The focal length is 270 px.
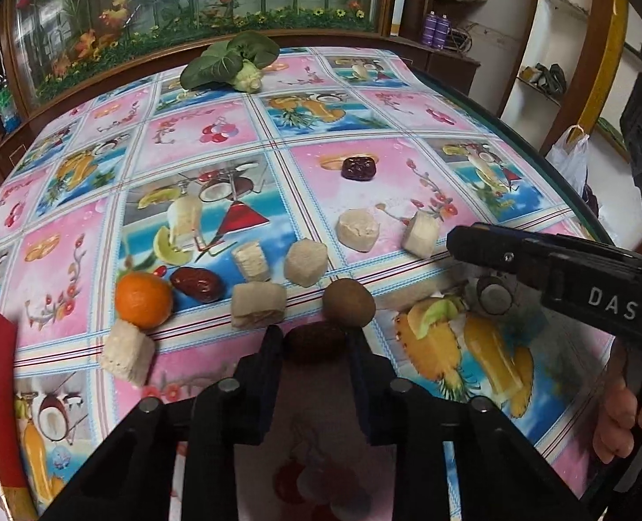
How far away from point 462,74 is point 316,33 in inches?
33.02

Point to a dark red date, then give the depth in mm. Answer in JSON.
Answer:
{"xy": [314, 345], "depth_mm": 115}

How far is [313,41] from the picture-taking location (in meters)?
0.931

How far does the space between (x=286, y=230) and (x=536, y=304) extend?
185 millimetres

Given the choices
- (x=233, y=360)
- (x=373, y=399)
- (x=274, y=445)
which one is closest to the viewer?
(x=373, y=399)

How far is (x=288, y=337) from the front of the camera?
11.7cm

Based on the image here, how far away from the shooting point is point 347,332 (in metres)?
0.118

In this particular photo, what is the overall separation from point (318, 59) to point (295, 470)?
21.28 inches

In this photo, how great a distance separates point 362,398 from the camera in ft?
0.258

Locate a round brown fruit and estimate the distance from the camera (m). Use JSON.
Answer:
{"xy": [348, 309], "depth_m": 0.123}

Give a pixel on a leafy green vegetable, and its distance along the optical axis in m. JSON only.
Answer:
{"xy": [234, 63], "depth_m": 0.275}

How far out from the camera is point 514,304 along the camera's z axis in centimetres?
14.8

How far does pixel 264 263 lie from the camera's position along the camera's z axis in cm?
13.4

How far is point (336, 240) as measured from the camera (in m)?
0.168

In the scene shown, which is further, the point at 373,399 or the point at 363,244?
the point at 363,244

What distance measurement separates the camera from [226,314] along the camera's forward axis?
13.4 cm

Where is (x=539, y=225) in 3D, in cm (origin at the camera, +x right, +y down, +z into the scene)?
(21.3, -3.4, 20.1)

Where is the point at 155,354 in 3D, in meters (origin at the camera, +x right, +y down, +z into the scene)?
(-0.085, 0.048, 0.116)

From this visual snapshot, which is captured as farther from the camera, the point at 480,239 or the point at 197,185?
the point at 197,185

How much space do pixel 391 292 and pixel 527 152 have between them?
14.12 inches
